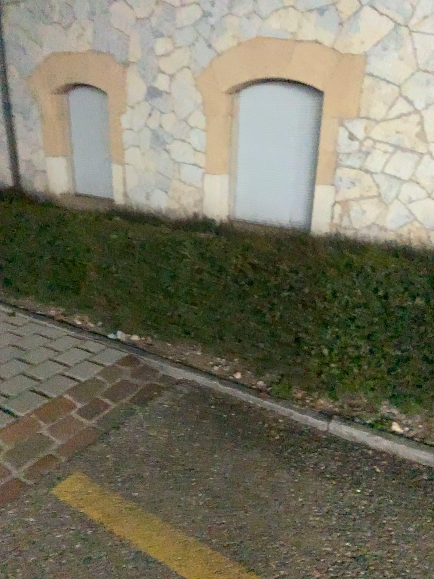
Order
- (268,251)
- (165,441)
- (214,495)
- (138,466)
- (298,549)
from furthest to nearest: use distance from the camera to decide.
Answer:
(268,251), (165,441), (138,466), (214,495), (298,549)

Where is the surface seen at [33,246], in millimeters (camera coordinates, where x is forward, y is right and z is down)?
(3559, -1357, -273)

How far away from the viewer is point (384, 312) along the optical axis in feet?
7.00

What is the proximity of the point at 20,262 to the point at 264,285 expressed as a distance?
213 cm

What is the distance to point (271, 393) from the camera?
2.62m

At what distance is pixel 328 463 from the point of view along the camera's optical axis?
6.95 feet

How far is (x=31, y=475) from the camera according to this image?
6.83 feet

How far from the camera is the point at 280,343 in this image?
2.53 m

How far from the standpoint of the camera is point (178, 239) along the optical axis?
2.82m

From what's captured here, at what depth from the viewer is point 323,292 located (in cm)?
227

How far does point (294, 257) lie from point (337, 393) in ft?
2.34

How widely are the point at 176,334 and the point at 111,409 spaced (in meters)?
0.63

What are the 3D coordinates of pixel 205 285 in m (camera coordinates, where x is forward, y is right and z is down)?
(2.68, -0.06, 0.01)

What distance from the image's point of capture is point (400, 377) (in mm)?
2152

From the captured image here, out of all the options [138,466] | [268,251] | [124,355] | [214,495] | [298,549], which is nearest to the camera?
[298,549]

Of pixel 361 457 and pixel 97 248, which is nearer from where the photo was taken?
pixel 361 457

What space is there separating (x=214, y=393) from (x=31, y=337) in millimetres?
1402

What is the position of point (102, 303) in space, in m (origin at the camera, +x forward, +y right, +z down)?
(3.28, -0.78, 0.14)

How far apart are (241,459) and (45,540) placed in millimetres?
858

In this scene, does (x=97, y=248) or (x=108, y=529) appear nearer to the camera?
(x=108, y=529)

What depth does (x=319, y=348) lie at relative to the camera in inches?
93.8

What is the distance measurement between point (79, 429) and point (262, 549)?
1088 mm

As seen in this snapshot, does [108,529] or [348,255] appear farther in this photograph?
[348,255]
